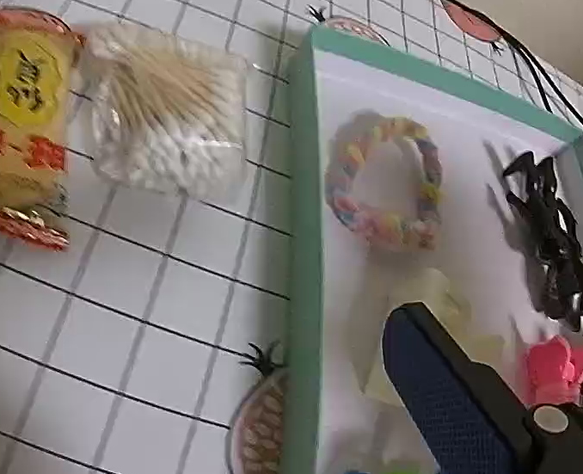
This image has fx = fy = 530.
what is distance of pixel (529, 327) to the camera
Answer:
27.5 cm
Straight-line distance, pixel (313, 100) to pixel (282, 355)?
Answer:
11.1 cm
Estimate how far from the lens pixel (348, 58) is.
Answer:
27.4 cm
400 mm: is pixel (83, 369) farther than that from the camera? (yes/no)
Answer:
No
